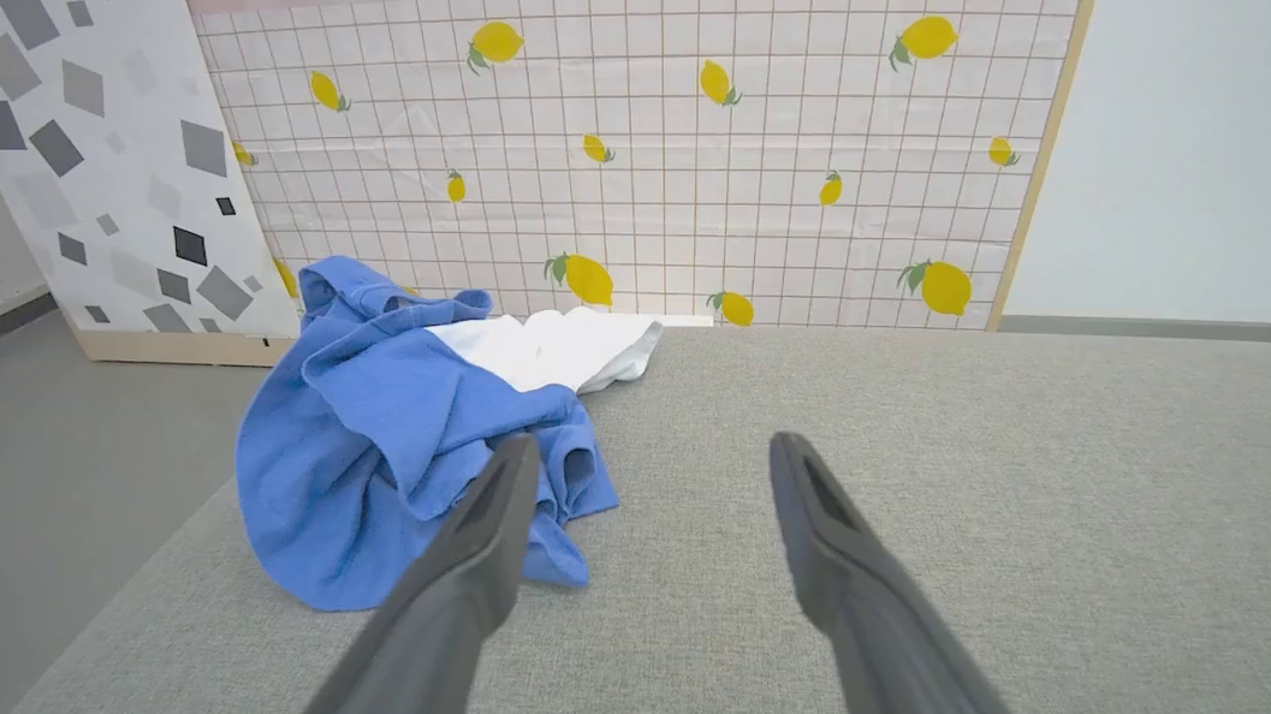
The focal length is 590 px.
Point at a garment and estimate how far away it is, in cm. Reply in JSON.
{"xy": [399, 422], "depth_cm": 27.2}
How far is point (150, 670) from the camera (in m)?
0.252
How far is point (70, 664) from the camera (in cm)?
26.6
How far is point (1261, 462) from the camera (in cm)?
31.2
